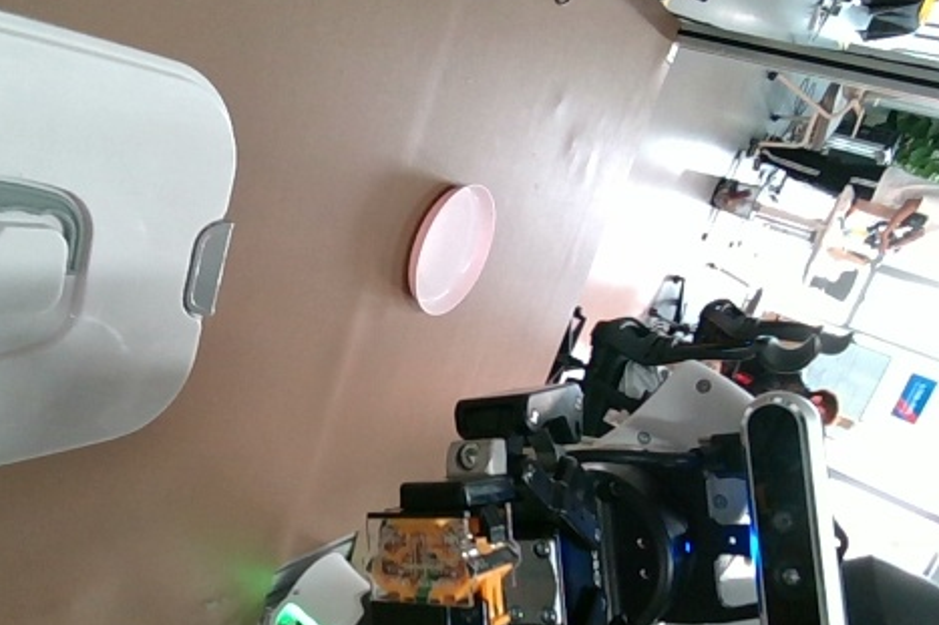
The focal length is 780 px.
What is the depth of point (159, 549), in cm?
84.5
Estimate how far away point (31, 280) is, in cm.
40.8
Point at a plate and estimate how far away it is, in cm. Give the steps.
Pixel: (455, 238)
Edges: (427, 311), (474, 185)
Size in pixels = sqrt((474 - 427)^2 + (311 - 185)^2) = 134 px
Physical size ≈ 18.0 cm
Depth = focal length * physical size / size in pixels = 780 * 18.0 / 134 = 104.8 cm
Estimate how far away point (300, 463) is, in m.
1.005
